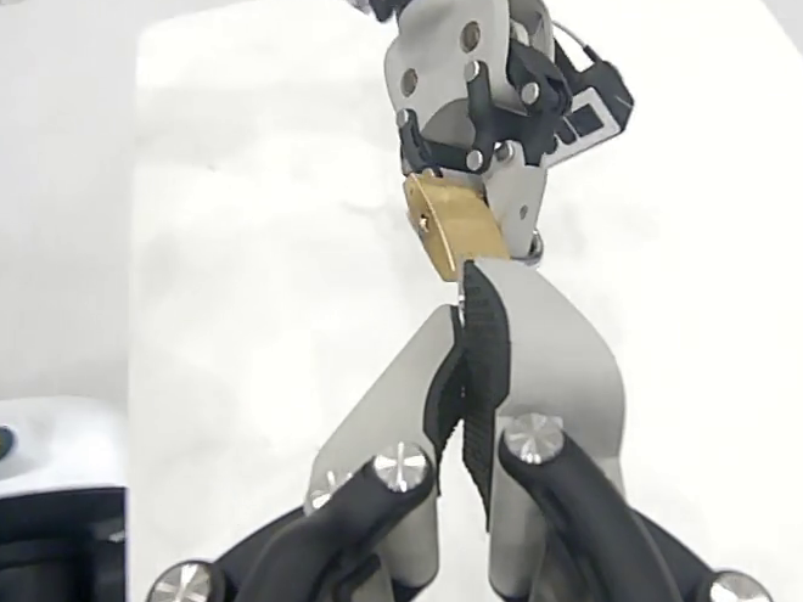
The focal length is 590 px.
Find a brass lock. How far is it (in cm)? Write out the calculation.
Position in the image: (451, 220)
Endpoints: (419, 234), (485, 204)
Size in the image = √((485 − 419)² + (234 − 204)²) = 72 px
True size ≈ 2.9 cm
Depth = focal length × true size ÷ size in the image = 590 × 2.9 ÷ 72 = 23.8 cm
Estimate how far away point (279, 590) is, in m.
0.067
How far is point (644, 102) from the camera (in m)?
0.492
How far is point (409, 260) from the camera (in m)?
0.433
